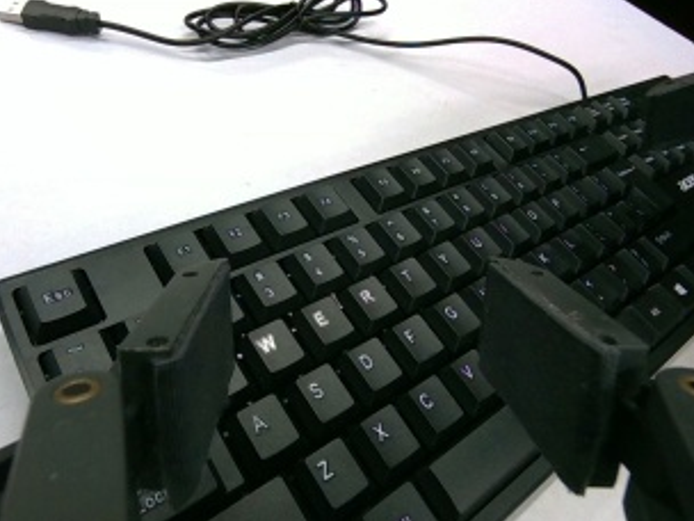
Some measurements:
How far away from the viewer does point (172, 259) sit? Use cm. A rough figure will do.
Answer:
15 centimetres
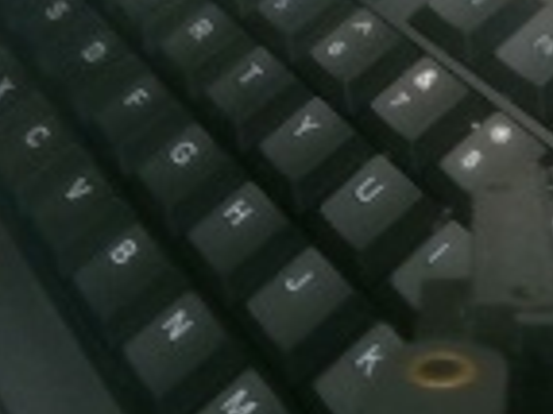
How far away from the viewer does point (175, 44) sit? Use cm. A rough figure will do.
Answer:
18 centimetres
